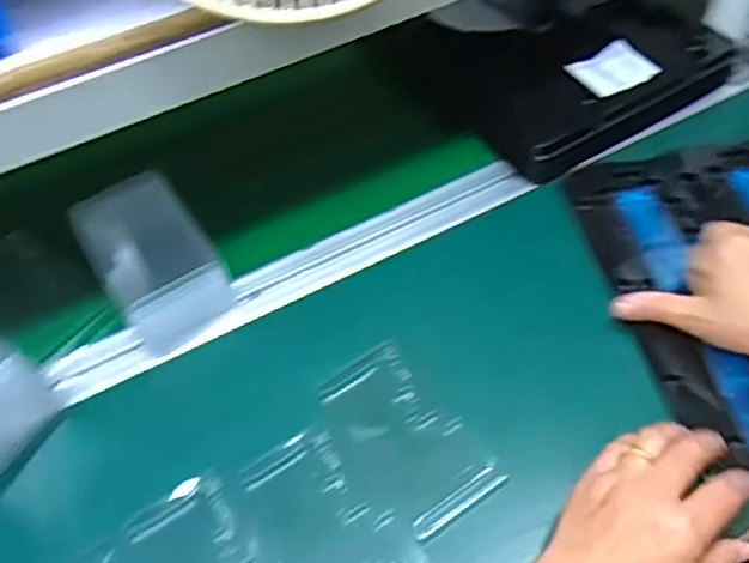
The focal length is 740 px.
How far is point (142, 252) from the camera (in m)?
0.521
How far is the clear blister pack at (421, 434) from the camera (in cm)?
49.3
